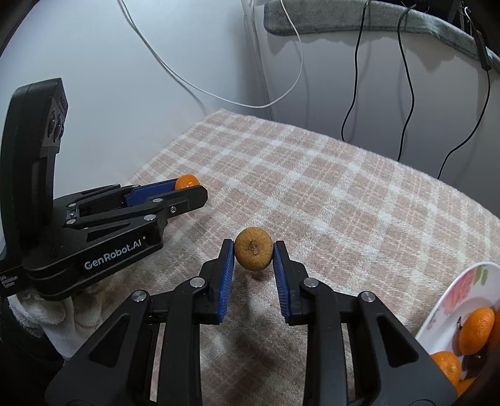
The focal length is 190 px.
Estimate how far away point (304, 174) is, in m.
0.188
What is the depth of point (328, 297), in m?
0.066
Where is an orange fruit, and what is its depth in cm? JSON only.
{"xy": [187, 182], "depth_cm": 16.2}
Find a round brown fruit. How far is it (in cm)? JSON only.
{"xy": [253, 252], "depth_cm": 10.8}
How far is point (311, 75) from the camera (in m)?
0.327
